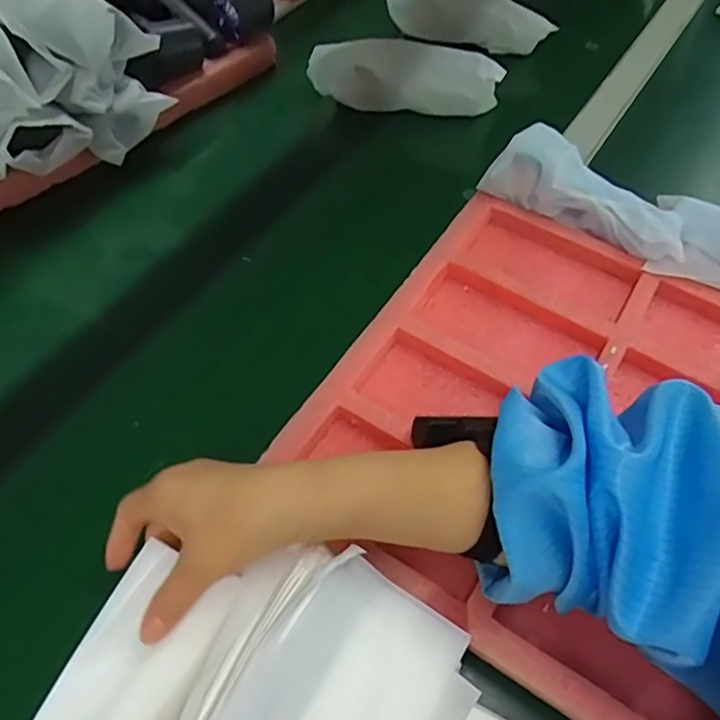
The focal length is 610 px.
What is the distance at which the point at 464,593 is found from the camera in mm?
374

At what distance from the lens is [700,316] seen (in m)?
0.500

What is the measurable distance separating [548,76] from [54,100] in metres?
0.548

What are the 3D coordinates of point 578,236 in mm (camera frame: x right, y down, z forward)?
(189, -107, 529)

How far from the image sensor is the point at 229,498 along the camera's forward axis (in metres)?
0.312

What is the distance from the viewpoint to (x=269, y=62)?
714mm

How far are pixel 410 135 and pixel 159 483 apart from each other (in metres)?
0.509

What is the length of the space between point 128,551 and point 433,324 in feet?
0.863

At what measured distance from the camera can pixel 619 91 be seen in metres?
0.699

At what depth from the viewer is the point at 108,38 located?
1.820 feet

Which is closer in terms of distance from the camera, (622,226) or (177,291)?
(622,226)

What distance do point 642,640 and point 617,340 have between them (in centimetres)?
24.1

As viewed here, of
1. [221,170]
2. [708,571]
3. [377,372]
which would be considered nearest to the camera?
[708,571]

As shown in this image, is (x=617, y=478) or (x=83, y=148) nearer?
(x=617, y=478)

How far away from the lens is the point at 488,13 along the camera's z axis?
2.334 feet

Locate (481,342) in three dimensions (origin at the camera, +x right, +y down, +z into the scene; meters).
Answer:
(0.095, -0.014, 0.475)

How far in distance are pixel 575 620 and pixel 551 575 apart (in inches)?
2.81

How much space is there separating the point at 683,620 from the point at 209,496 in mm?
233

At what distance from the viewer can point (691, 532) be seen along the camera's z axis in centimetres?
28.2

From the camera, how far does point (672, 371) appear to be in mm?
458

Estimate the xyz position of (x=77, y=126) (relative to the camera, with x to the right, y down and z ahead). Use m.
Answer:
(-0.261, -0.216, 0.564)

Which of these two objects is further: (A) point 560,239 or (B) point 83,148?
(B) point 83,148

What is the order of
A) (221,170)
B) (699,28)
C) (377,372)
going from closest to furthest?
(377,372) < (221,170) < (699,28)
